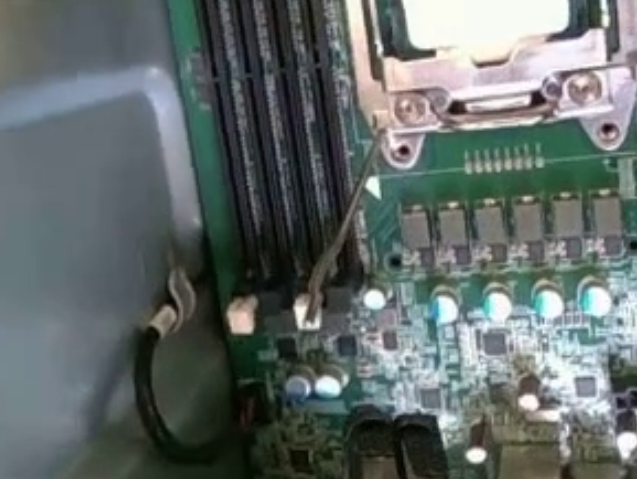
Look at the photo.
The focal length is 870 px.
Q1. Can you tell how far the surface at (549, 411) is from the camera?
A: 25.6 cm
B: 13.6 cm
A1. A

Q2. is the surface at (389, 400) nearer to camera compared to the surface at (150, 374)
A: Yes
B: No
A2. B

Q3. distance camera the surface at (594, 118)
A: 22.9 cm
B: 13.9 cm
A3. A

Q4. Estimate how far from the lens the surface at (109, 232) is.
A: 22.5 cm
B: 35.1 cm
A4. A

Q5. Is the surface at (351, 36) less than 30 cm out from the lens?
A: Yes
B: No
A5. A

